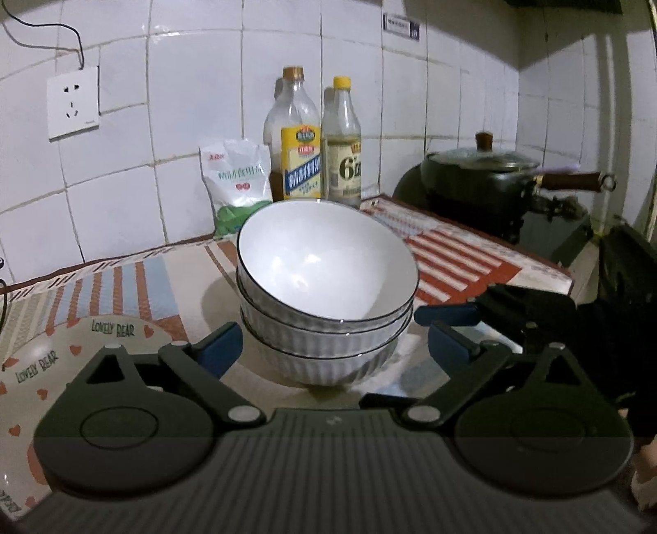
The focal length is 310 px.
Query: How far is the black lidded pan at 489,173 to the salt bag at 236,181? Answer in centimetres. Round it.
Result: about 43 centimetres
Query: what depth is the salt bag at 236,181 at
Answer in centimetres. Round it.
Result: about 45 centimetres
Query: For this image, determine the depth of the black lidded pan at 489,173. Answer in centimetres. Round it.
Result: about 48 centimetres
